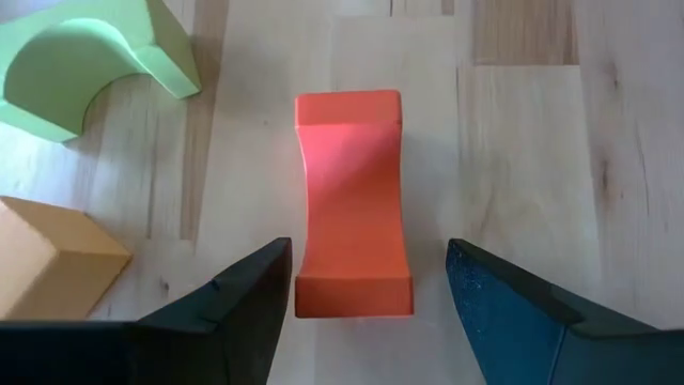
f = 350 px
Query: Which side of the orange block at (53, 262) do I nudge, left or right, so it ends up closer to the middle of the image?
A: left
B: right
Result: A: left
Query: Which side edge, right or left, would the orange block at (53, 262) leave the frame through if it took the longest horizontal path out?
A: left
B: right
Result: B: right
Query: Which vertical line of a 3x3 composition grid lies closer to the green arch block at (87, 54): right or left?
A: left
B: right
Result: A: left
